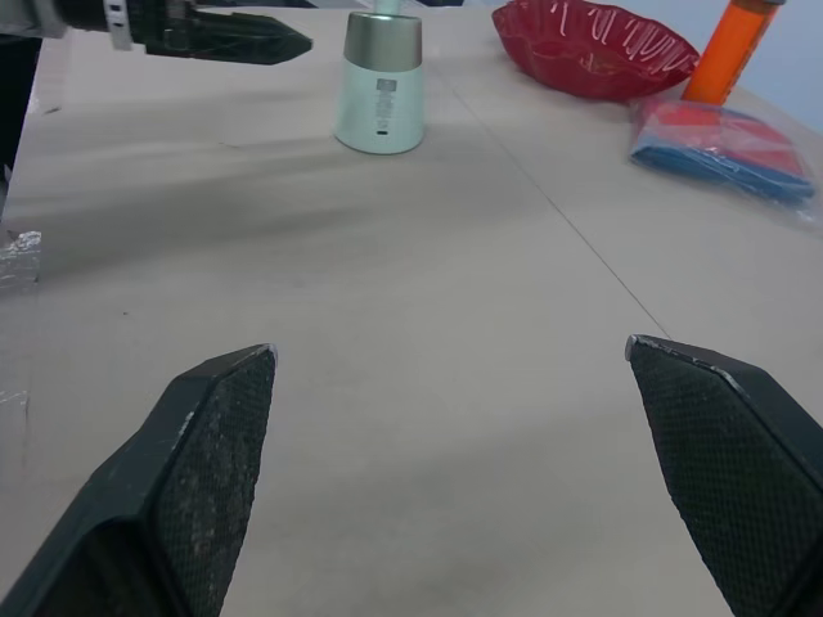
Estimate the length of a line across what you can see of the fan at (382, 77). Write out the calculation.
Actual size ≈ 6.4 cm
Endpoints: (343, 77), (422, 77)
Size in the image = 422 - 343 = 79 px
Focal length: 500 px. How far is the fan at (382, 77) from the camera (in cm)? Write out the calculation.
Distance from the camera = focal length × actual size / size in the image = 500 × 6.4 / 79 = 40.5 cm
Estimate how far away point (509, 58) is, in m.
0.610
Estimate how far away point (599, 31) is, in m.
0.634
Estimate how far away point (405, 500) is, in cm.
22.8
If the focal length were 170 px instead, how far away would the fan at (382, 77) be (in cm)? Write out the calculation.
Distance from the camera = focal length × actual size / size in the image = 170 × 6.4 / 79 = 13.8 cm
